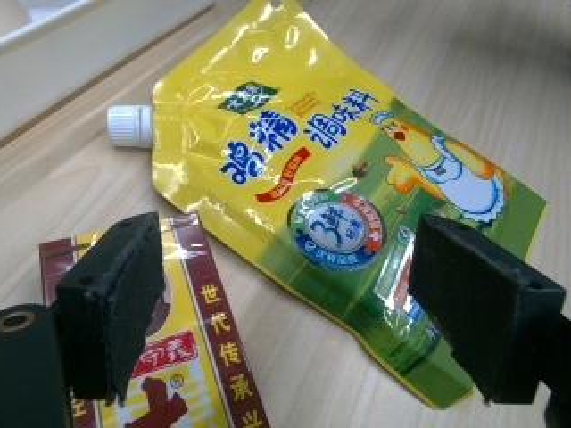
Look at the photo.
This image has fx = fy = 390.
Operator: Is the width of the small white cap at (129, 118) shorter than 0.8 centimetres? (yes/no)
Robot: no
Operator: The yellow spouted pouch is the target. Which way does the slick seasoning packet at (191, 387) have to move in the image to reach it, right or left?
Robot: right
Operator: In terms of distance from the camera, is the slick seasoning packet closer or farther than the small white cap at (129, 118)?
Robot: closer
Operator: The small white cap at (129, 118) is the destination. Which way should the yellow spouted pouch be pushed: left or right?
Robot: left
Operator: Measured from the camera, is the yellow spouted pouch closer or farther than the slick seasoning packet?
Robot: farther
